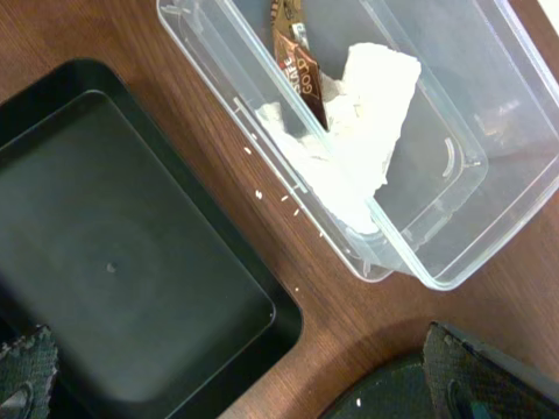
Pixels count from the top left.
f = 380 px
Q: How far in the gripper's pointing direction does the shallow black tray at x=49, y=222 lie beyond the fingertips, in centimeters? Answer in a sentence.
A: Along the gripper's pointing direction, the shallow black tray at x=49, y=222 lies ahead of the fingertips by 19.2 centimeters.
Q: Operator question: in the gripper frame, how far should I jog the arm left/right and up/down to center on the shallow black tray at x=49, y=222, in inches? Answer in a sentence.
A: To line the gripper up with the shallow black tray at x=49, y=222 in its own frame, it should move 6.0 inches to the left and 2.7 inches down.
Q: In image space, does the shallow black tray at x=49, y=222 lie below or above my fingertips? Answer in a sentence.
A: In the photo, the shallow black tray at x=49, y=222 is above the fingertips.
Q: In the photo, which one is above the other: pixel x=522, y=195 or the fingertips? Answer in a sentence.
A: Pixel x=522, y=195 appears above the fingertips in the photo.
